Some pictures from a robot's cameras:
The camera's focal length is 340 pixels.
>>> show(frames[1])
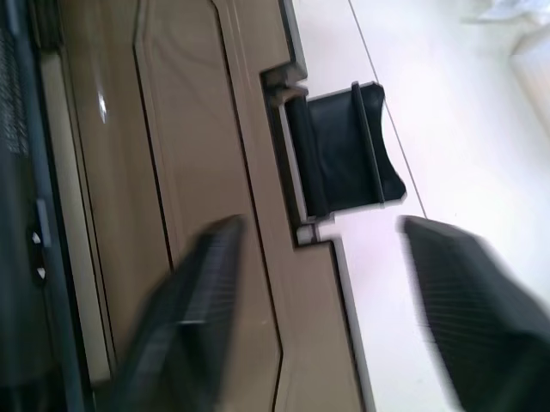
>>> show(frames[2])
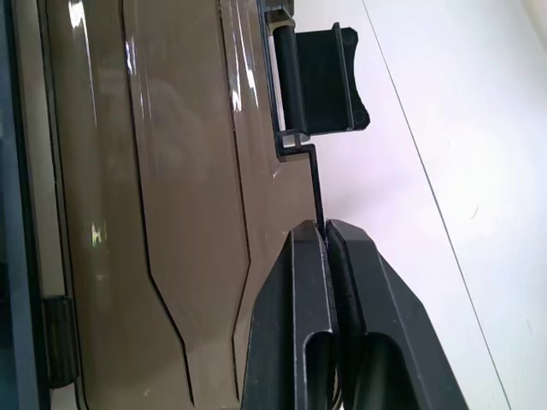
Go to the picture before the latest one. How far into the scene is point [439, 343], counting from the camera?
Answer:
The estimated depth of point [439, 343] from the camera is 7.3 cm.
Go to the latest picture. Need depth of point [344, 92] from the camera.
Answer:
Looking through the camera, point [344, 92] is about 11.5 cm away.
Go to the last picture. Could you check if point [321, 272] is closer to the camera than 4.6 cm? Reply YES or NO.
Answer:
NO
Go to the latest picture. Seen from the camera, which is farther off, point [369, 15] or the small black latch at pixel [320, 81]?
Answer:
Of point [369, 15] and the small black latch at pixel [320, 81], the one sitting further away is point [369, 15].
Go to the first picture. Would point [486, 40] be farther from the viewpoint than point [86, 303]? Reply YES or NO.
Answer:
YES
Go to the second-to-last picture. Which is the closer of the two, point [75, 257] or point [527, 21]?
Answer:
Of point [75, 257] and point [527, 21], the shallower in depth is point [75, 257].
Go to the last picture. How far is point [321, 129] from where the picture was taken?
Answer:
Point [321, 129] sits 11.4 cm from the camera.
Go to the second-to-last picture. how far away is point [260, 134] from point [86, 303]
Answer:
The estimated distance from point [260, 134] to point [86, 303] is 8.0 cm.
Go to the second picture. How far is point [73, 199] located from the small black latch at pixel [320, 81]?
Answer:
The straight-line distance between point [73, 199] and the small black latch at pixel [320, 81] is 9.3 cm.
